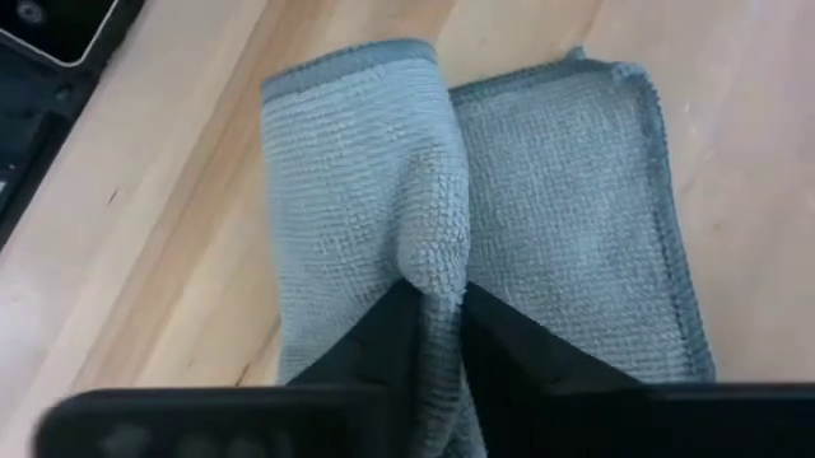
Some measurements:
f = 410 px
Compared with the jaws, the grey towel at (535, 218) is off to the right.
